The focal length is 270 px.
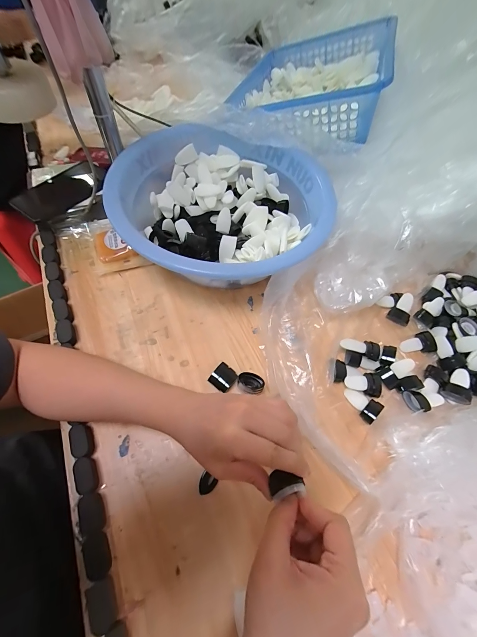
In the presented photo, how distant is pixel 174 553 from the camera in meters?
0.278

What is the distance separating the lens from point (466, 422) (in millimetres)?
298

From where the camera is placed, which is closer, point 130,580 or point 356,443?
point 130,580

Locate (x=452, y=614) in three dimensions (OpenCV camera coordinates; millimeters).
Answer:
(214, 295, 265)

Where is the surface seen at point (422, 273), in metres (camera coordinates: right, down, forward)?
(0.318, -0.077, 0.458)

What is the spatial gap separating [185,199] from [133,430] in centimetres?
38.6

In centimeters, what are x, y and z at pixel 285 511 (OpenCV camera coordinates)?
(3.7, 15.0, 20.7)

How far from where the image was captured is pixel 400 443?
0.320 m

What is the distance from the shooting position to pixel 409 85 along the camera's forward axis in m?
0.463

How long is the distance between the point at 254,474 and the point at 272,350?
181mm

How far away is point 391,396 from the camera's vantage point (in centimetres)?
37.8

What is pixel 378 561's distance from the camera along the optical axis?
285 millimetres

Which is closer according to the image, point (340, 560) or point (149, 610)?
point (340, 560)

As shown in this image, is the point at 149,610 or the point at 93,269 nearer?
the point at 149,610

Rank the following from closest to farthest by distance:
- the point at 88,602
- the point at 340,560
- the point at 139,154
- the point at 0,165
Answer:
1. the point at 340,560
2. the point at 88,602
3. the point at 139,154
4. the point at 0,165

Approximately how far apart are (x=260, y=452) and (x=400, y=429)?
22.2 centimetres

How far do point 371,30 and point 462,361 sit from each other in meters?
0.836

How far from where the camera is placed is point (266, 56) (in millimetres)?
748

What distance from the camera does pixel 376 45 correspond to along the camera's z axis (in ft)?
2.121

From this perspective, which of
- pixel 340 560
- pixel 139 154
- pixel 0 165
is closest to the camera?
pixel 340 560

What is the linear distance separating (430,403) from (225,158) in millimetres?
532

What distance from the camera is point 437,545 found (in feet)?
0.951

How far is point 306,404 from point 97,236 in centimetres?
43.0
